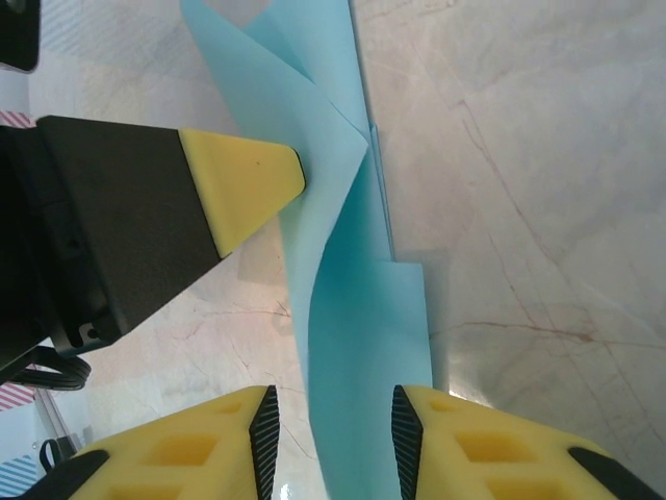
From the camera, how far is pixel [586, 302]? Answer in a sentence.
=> The depth of pixel [586, 302] is 0.080 meters.
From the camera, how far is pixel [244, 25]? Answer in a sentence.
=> The depth of pixel [244, 25] is 0.158 meters.
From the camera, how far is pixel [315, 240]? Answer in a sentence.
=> The depth of pixel [315, 240] is 0.135 meters.
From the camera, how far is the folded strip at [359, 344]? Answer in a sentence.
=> The depth of the folded strip at [359, 344] is 0.125 meters.
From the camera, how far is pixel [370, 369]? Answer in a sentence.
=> The depth of pixel [370, 369] is 0.122 meters.
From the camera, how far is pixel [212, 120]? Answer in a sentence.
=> The depth of pixel [212, 120] is 0.181 meters.
